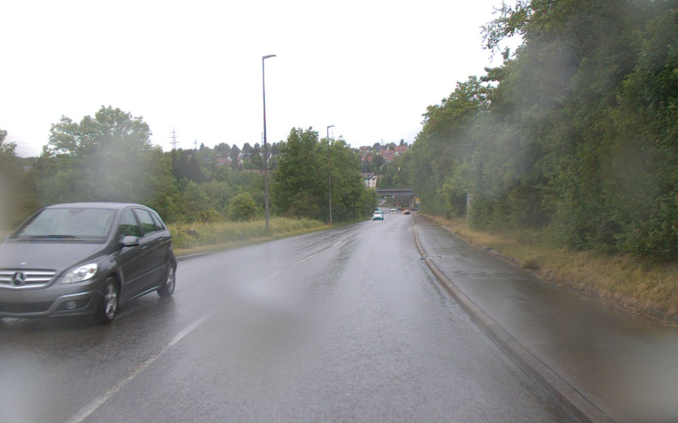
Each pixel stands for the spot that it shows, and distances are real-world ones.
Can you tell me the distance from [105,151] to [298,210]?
19440 millimetres

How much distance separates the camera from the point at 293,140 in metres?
67.2

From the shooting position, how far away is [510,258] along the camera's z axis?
61.4ft

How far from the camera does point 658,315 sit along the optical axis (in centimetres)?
883

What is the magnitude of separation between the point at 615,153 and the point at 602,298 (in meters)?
2.68

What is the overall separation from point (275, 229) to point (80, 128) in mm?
27785

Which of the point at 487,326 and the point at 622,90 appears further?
the point at 622,90

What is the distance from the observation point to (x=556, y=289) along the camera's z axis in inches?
461

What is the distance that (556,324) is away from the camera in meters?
8.15

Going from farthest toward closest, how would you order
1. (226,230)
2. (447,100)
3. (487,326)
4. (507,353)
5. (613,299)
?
(447,100) → (226,230) → (613,299) → (487,326) → (507,353)

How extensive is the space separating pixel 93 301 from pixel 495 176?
20.3m

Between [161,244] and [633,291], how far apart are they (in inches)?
295

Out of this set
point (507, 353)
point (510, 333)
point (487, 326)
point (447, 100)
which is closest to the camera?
point (507, 353)

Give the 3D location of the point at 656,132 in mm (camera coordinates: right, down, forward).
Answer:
(4972, -1184, 10282)

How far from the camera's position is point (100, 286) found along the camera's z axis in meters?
8.73

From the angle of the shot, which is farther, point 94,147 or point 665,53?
point 94,147

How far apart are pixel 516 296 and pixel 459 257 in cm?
950

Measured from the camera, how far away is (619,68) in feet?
39.2

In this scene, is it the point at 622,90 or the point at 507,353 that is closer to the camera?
the point at 507,353

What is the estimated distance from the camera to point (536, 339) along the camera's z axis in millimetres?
7298

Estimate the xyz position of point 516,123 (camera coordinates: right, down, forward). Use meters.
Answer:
(6.78, -3.21, 24.92)

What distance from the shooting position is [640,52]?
36.1 ft

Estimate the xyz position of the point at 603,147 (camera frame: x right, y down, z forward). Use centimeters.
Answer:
(490, -114, 1215)
